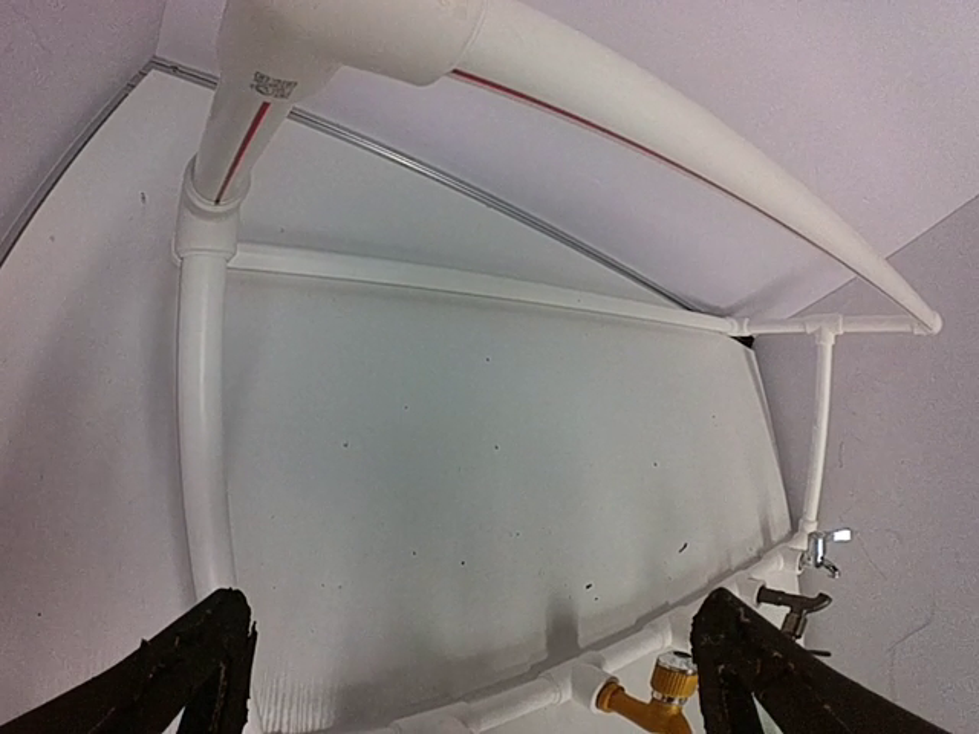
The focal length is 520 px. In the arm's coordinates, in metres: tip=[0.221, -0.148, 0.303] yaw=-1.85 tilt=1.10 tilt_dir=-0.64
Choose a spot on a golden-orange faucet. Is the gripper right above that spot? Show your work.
Golden-orange faucet: pixel (661, 696)
Going straight down, the gripper lands at: (233, 616)
Offset right in the image ≈ 0.290 m
Offset up in the image ≈ -0.059 m
Image right, in the arm's axes = (cos(yaw), sin(yaw)) = (cos(-1.85), sin(-1.85)) = (-0.276, -0.961)
Image up, in the arm's axes = (-sin(yaw), cos(yaw)) = (0.961, -0.276)
Move = offset right · image right + offset up · image up = 0.290 · (-0.276, -0.961) + (-0.059) · (0.961, -0.276) = (-0.137, -0.262) m
Goal = tip + move = (0.221, -0.148) + (-0.137, -0.262) = (0.084, -0.410) m
Distance to move = √((-0.137)² + (-0.262)²) = 0.296 m
Lined up (within 0.02 m)? 0.296 ≥ 0.02, so no
